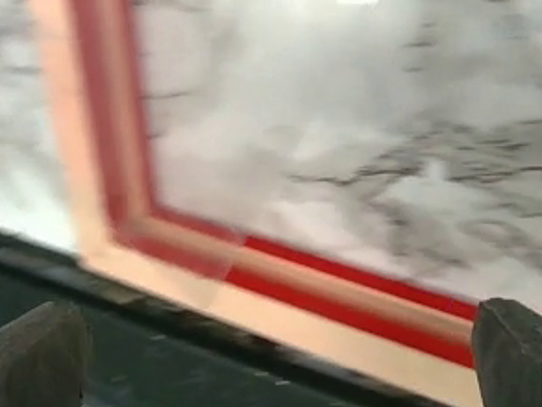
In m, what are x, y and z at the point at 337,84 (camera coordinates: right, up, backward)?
(0.017, 0.031, -0.189)

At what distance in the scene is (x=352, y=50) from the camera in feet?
0.598

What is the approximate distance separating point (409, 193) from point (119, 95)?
0.301 feet

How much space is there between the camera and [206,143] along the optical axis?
0.732 ft

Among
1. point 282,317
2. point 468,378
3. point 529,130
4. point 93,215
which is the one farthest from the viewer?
point 93,215

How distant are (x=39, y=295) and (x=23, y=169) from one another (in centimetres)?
6.7

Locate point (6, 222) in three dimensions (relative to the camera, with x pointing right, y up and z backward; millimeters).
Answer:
(-108, -8, -302)

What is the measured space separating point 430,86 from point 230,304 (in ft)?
0.297

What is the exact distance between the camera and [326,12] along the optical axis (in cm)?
18.1

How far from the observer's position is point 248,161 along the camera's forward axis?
0.715ft

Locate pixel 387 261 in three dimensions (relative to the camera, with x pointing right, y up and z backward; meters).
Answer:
(0.034, -0.017, -0.208)

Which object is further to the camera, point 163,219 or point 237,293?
point 163,219

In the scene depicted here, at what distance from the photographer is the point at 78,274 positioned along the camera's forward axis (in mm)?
299

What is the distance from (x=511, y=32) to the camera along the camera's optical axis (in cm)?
15.9

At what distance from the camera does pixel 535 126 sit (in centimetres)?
16.6

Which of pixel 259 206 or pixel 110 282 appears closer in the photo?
pixel 259 206

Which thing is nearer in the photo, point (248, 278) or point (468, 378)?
point (468, 378)

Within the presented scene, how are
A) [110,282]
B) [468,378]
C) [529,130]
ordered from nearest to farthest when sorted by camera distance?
[529,130], [468,378], [110,282]

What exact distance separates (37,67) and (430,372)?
160 millimetres

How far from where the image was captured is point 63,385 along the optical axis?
0.448 feet

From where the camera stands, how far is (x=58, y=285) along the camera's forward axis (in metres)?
0.311

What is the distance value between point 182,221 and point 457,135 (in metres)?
0.101

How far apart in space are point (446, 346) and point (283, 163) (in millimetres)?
69
